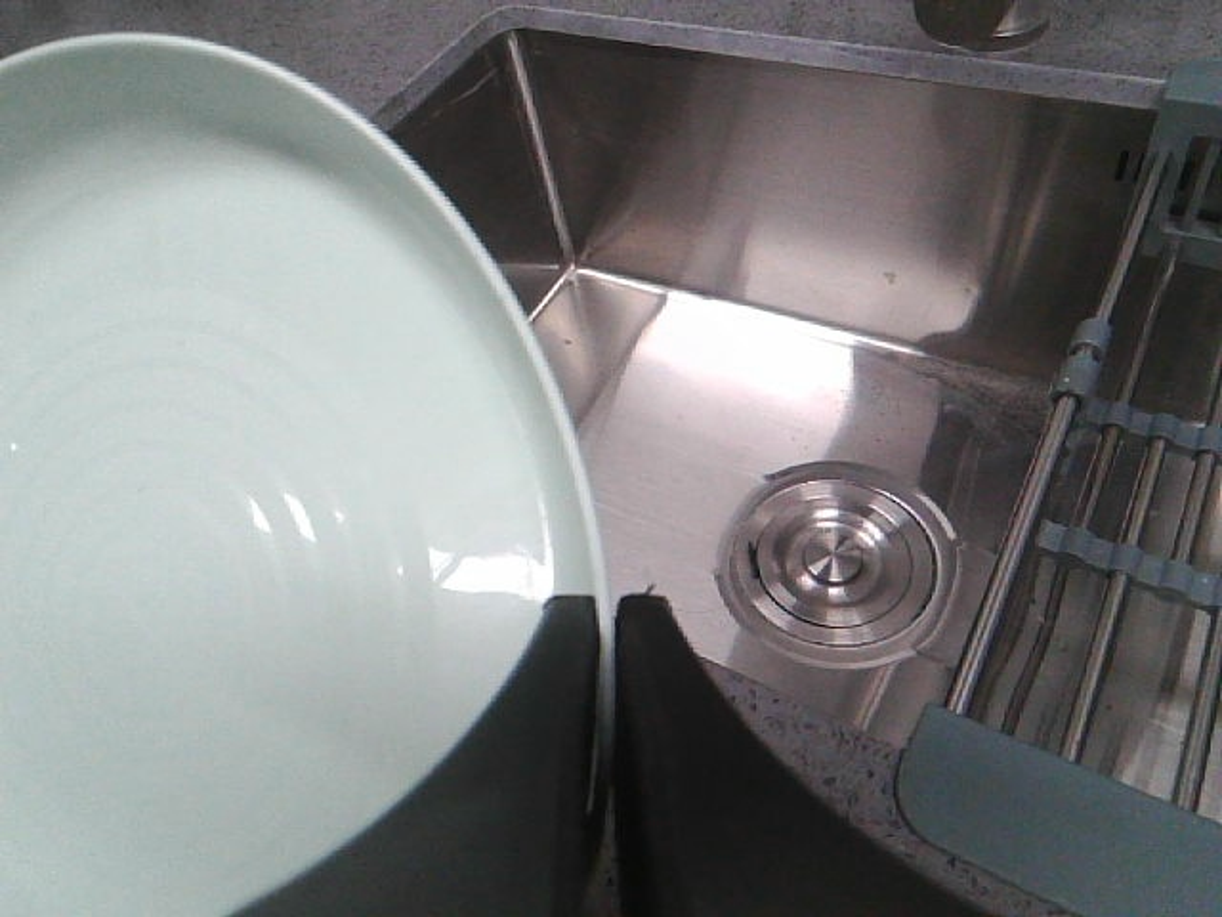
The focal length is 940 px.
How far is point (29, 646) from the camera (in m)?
0.159
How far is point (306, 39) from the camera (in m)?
0.625
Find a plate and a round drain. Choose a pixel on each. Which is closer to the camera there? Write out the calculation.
Plate: at (294, 501), depth ≈ 15.9 cm
Round drain: at (837, 554), depth ≈ 55.0 cm
Depths: 15.9 < 55.0
Closer: plate
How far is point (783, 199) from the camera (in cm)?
58.6
